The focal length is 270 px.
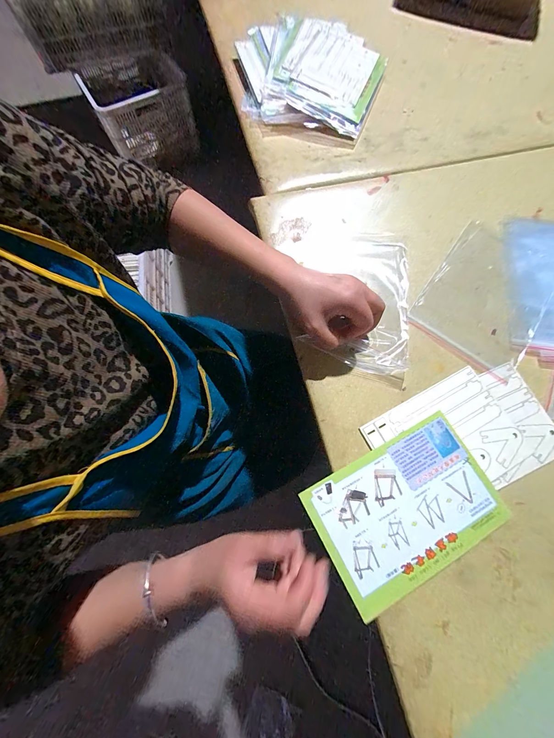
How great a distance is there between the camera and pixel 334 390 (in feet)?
1.173

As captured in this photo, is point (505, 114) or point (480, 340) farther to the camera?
point (505, 114)

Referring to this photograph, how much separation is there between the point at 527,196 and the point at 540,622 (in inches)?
24.20

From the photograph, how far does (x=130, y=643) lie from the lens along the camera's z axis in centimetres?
83.9

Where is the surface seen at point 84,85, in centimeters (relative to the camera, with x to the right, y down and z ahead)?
(-84.5, -124.4, 119.1)

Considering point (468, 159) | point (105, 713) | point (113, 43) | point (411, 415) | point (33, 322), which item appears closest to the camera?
point (33, 322)

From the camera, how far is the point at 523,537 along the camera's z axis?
12.36 inches

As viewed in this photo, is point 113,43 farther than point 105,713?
Yes

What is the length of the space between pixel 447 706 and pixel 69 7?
210.5 centimetres

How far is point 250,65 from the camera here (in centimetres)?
52.6

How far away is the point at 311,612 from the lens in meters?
0.243

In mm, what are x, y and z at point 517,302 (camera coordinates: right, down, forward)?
(362, -100, 408)

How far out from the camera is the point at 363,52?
53.0 cm

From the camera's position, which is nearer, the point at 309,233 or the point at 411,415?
the point at 411,415

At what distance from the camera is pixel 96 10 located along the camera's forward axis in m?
1.054

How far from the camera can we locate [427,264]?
1.376 feet

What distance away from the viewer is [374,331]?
15.07 inches

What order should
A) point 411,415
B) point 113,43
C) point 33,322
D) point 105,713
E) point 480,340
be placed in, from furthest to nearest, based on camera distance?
1. point 113,43
2. point 105,713
3. point 480,340
4. point 411,415
5. point 33,322

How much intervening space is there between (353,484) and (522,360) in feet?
0.973

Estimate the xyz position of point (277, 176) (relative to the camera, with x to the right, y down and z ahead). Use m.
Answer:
(0.001, -0.328, 0.462)

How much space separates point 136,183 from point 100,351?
0.626ft

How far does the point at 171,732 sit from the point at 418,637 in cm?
105.7

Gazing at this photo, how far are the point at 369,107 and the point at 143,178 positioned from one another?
451mm
